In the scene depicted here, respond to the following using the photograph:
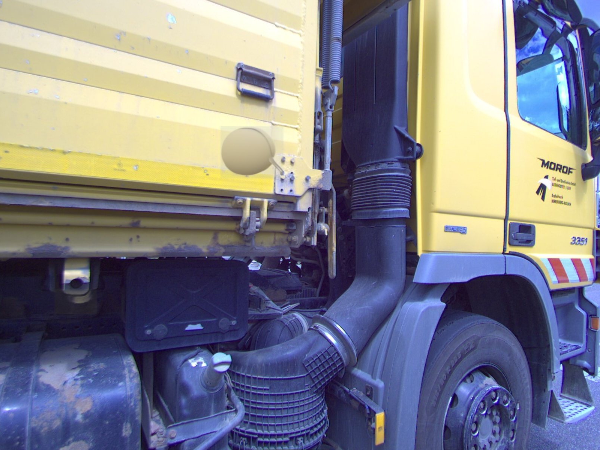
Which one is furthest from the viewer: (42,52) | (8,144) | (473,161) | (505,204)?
(505,204)

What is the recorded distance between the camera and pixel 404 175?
1.57 metres

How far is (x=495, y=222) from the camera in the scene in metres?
1.78

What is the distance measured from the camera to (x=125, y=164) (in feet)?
4.12

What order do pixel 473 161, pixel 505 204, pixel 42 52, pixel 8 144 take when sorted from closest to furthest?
pixel 8 144 < pixel 42 52 < pixel 473 161 < pixel 505 204

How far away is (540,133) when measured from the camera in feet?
6.92

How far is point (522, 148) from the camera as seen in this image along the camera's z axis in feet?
6.50

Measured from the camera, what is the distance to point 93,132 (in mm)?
1205

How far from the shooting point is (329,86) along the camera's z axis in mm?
1260

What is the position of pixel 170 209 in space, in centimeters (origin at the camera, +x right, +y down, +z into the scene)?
(-41, -5, 114)

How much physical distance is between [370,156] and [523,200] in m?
0.92

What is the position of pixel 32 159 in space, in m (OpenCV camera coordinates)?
(-0.80, -0.19, 1.08)

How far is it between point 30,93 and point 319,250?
66.5 inches

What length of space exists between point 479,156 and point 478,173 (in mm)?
275

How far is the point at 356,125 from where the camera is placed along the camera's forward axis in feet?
6.44

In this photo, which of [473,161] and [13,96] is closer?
[13,96]

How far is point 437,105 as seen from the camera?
169 centimetres

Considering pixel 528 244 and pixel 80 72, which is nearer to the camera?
pixel 80 72

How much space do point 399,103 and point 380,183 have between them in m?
0.35

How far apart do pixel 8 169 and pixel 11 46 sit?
34cm

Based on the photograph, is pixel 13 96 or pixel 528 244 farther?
pixel 528 244

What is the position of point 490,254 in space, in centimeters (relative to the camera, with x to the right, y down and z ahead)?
(93, 14, 184)

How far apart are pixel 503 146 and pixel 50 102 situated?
1942 millimetres
